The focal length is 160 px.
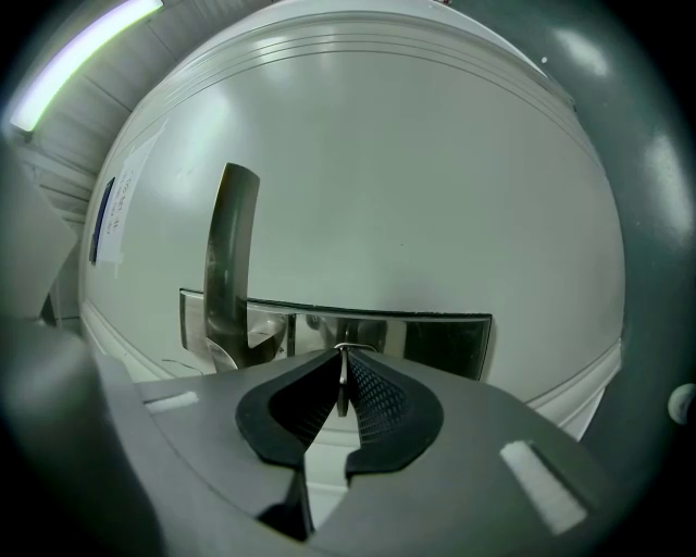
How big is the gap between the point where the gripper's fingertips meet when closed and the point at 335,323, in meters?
0.023

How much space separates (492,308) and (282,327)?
0.195m

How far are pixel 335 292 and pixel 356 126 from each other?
0.176 metres

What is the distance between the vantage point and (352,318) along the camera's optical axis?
124mm

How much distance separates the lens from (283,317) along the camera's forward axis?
0.126 metres

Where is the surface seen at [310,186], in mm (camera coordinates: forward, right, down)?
(140, -35, -82)

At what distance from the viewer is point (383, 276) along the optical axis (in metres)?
0.135

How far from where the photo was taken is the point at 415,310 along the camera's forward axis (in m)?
0.131

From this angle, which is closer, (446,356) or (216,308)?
(216,308)

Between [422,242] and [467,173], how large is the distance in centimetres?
10.1

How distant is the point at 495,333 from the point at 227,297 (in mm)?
226

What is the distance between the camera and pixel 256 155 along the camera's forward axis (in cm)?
14.5

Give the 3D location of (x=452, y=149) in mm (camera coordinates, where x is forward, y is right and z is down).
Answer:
(138, 117, -139)

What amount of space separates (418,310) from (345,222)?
98 millimetres

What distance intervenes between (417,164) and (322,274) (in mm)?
141

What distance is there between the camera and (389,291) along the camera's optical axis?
0.439 ft

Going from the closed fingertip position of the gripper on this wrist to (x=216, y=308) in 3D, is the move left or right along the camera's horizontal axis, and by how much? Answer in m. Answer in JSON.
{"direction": "left", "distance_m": 0.065}

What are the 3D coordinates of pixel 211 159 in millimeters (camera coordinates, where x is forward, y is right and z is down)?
(148, -175, -148)

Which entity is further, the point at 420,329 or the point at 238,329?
the point at 420,329

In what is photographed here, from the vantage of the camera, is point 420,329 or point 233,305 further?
point 420,329

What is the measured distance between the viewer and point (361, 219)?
137 mm

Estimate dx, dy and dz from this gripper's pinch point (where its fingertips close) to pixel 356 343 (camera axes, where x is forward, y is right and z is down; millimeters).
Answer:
(20, 14, 2)

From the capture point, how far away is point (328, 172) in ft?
0.461

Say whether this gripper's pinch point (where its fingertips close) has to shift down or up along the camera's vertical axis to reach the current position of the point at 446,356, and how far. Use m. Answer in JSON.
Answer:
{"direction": "down", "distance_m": 0.019}

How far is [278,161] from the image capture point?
0.143m
